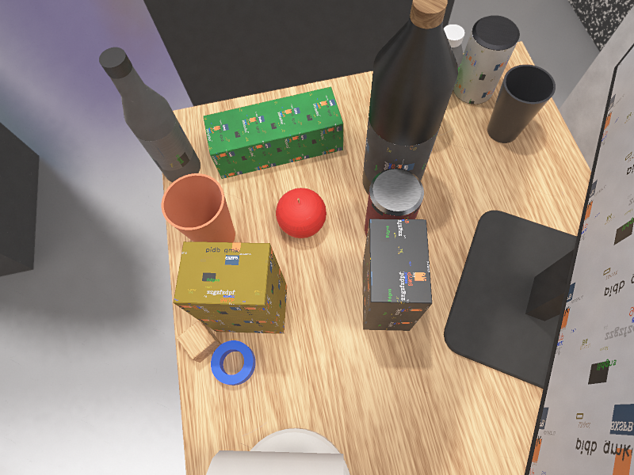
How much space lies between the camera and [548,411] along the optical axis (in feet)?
1.251

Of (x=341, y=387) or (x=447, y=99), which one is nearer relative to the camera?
(x=447, y=99)

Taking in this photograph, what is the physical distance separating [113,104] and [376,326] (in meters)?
1.720

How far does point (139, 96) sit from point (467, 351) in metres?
0.519

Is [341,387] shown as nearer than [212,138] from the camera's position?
Yes

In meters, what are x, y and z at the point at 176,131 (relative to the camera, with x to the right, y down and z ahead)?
(-0.193, -0.145, 0.591)

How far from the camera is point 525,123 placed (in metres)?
0.628

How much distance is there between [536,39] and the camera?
1851 millimetres

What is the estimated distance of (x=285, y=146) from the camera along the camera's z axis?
64.4 centimetres

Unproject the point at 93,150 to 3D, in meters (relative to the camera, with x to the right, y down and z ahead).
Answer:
(-0.901, -0.350, 1.739)

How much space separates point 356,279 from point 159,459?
1061 mm

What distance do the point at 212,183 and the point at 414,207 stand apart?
10.08 inches

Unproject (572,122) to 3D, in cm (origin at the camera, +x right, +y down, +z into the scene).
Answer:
(57.6, -26.0, 97.1)

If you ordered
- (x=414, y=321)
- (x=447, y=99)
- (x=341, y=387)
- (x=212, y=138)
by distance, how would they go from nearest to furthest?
(x=447, y=99), (x=414, y=321), (x=341, y=387), (x=212, y=138)

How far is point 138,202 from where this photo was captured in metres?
1.638

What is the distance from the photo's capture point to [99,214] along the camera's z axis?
162.5 centimetres

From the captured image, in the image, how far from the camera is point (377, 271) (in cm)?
45.0

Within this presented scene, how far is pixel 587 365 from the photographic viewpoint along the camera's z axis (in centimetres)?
34.5

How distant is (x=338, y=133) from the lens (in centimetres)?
64.5

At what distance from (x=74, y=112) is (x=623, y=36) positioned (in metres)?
1.897

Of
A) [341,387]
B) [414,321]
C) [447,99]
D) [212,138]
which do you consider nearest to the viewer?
[447,99]

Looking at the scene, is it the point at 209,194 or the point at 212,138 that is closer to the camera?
the point at 209,194

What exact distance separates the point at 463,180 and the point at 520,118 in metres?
0.115
